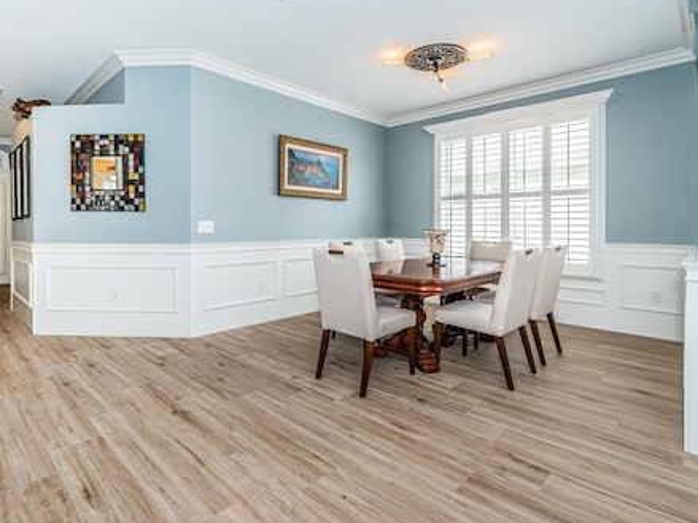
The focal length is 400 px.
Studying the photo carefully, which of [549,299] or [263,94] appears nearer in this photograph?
[549,299]

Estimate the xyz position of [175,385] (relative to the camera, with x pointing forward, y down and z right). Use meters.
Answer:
(2.62, 0.82, -1.15)

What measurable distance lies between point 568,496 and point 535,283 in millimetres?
1629

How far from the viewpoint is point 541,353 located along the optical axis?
310cm

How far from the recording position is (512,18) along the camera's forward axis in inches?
123

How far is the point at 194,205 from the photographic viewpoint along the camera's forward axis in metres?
3.75

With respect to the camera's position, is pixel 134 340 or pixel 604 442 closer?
pixel 604 442

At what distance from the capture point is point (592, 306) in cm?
430

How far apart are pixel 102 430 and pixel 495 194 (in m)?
4.46

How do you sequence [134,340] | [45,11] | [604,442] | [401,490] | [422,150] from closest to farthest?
[401,490], [604,442], [45,11], [134,340], [422,150]

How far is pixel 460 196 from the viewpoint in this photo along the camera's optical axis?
5.20 metres

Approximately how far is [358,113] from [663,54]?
3218 millimetres

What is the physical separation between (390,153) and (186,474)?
5084mm

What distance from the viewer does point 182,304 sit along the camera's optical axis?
375 centimetres

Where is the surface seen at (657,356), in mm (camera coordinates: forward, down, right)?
(3357, 757, 2452)

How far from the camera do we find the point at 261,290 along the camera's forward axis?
4381 mm

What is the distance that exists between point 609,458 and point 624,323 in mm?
2685

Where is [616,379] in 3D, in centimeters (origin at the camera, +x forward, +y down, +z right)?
(288, 80, 183)

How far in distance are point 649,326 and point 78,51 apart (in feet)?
19.4

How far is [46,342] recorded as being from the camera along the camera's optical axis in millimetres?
3493

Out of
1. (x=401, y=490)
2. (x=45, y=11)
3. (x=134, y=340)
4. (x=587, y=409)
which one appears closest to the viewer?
(x=401, y=490)

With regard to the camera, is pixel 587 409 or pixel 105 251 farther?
pixel 105 251

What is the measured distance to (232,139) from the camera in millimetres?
4049
